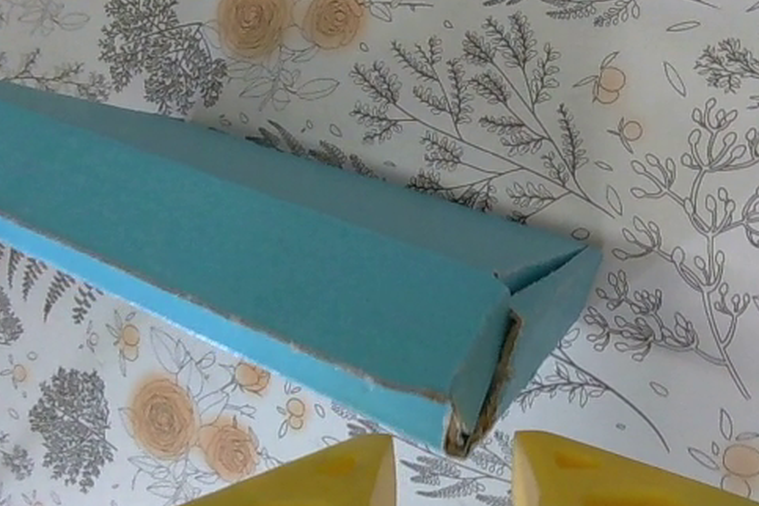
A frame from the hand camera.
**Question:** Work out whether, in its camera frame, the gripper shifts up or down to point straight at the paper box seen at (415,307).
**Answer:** up

